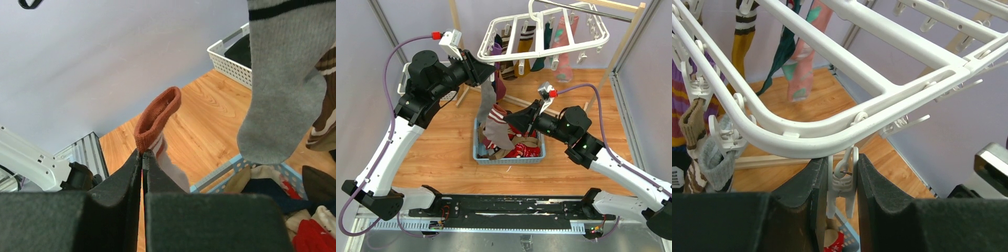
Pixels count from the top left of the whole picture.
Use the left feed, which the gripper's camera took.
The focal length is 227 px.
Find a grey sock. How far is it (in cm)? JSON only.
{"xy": [279, 99], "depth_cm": 26.7}
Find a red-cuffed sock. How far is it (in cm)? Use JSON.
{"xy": [159, 113], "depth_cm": 15.4}
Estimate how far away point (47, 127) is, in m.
0.748
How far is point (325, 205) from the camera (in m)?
0.301
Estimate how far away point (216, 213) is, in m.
0.032
